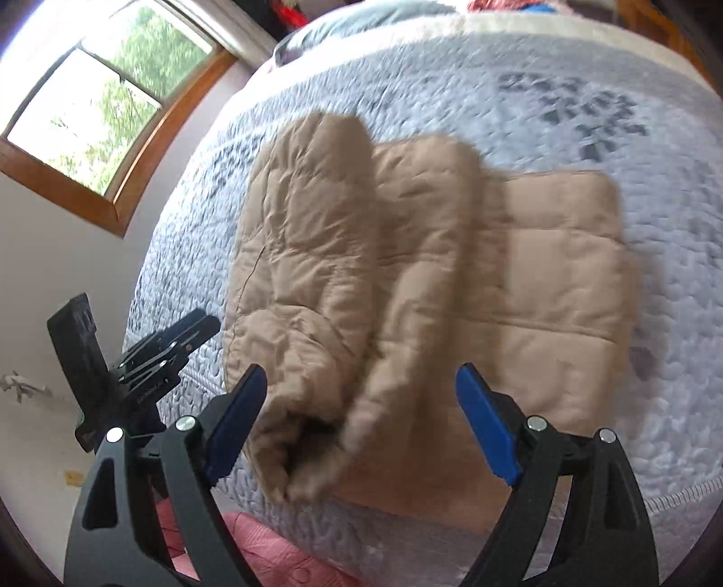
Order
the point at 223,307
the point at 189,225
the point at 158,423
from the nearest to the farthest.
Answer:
the point at 158,423, the point at 223,307, the point at 189,225

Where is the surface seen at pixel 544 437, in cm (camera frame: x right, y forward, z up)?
(5.4, 6.1, -4.2)

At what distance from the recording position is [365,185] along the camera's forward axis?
16.1 centimetres

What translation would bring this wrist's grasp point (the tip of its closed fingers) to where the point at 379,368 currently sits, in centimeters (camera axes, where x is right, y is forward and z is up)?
(0.8, 1.4, -0.2)

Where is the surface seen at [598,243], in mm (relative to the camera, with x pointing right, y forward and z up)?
(145, 123, 33)

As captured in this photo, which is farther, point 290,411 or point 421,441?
point 421,441

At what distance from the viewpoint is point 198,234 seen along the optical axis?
442 millimetres

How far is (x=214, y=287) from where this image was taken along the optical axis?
0.364m

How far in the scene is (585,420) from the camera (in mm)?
110

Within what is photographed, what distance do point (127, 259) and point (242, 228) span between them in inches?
52.75

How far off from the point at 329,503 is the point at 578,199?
1.039ft

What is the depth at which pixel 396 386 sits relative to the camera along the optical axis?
0.135 meters

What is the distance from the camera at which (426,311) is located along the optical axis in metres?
0.139

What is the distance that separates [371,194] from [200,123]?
68.36 inches

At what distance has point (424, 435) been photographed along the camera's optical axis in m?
0.154

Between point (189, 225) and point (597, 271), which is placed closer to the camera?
point (597, 271)

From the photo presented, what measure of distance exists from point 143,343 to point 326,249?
227mm

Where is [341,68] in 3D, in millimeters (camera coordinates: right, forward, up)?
(-42, 412, 452)

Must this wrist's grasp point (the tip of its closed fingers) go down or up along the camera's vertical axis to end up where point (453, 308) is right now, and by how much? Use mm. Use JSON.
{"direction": "up", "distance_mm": 29}

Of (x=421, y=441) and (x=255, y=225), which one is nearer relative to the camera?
(x=421, y=441)

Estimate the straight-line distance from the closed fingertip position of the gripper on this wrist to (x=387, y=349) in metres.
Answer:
0.021

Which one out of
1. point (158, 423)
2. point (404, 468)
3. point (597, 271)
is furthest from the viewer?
point (158, 423)

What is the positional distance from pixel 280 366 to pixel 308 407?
0.102 ft

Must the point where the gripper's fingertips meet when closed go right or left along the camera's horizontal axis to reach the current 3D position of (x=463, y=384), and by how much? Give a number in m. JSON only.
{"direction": "right", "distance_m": 0.040}

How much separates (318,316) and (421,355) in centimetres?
6.1

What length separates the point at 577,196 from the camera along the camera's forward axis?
0.438ft

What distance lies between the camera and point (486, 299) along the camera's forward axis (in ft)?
0.514
